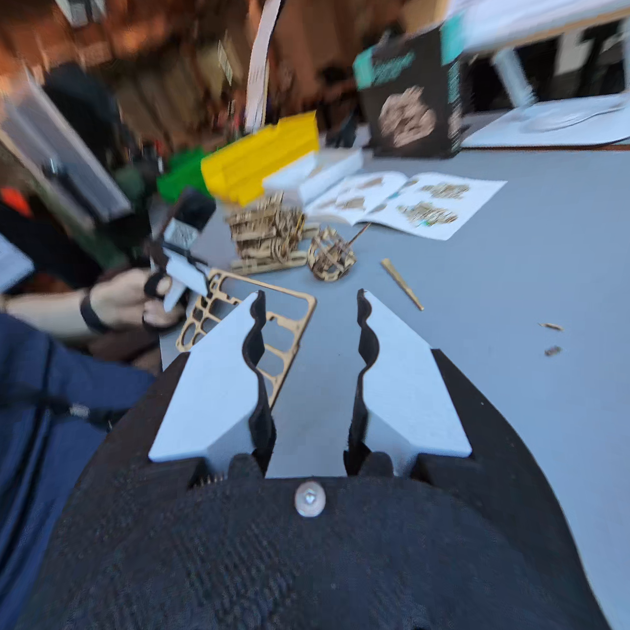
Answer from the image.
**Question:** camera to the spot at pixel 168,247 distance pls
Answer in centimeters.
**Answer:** The camera is 33.3 centimeters from the spot at pixel 168,247.

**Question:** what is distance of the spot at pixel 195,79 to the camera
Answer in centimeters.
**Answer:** I'd estimate 490.8 centimeters.

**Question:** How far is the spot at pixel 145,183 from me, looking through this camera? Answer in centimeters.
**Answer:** Estimated at 105.7 centimeters.

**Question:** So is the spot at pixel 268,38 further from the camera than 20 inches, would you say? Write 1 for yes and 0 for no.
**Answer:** 1

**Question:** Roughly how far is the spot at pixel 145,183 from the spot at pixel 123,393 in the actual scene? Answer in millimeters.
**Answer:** Close to 1064 millimeters.

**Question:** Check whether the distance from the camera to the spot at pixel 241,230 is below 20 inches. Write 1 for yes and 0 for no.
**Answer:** 1

